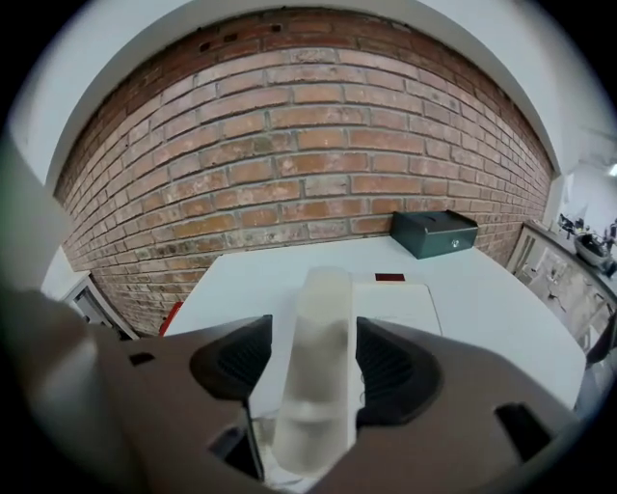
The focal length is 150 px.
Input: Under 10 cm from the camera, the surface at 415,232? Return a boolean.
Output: False
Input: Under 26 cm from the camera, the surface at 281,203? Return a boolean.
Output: False
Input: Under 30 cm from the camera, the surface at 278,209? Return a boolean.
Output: False
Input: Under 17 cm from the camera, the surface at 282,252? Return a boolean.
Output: False
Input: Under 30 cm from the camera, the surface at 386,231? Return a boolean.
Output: False
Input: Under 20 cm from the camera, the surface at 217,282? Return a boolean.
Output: False
